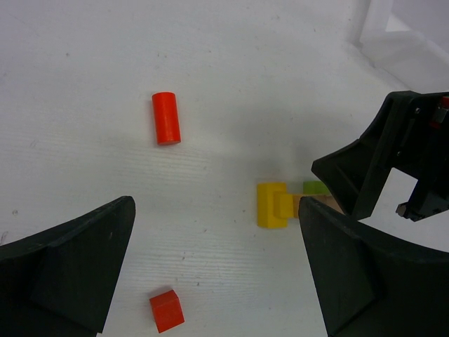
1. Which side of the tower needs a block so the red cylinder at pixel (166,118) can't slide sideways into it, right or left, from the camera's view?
left
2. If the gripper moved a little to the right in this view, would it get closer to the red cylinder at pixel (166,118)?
no
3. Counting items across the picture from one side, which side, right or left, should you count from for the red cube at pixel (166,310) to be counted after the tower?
right
